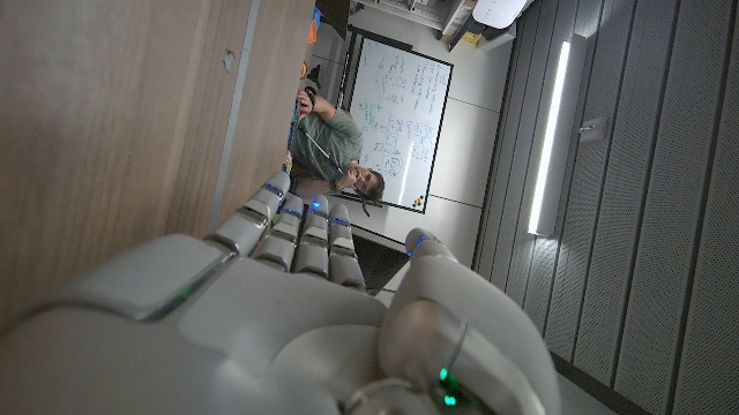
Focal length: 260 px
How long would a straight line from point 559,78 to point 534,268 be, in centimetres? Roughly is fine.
approx 124 cm
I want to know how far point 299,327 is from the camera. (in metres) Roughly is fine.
I'd say 0.06 m.
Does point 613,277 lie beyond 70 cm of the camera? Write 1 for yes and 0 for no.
1
